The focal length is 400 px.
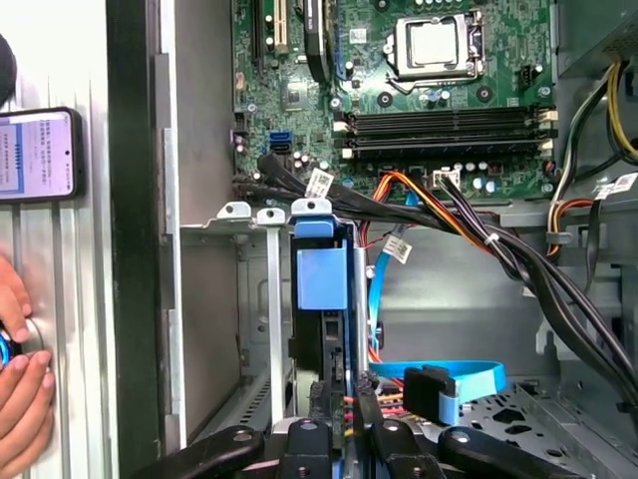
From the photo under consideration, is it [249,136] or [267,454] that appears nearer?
[267,454]

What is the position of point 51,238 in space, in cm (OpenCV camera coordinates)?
(-24.2, -0.5, 35.2)

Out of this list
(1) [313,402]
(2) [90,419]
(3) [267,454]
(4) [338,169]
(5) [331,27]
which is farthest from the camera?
(2) [90,419]

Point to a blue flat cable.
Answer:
(481, 380)

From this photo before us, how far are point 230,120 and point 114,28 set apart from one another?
0.152m

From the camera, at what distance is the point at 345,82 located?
0.306 metres

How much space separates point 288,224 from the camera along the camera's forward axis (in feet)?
0.579

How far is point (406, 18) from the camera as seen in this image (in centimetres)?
29.9

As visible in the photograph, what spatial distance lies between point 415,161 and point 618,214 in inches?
5.19

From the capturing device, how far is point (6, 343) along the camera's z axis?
330 mm

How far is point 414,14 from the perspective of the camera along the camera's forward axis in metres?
0.302

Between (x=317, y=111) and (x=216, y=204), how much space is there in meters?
0.109

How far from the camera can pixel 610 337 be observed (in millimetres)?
196

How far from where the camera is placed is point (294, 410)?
0.175m

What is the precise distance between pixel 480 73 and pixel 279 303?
24.0cm

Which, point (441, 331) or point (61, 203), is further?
point (61, 203)

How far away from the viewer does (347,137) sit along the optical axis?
0.304m

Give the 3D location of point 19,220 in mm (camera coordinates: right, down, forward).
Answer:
(-272, -22, 354)
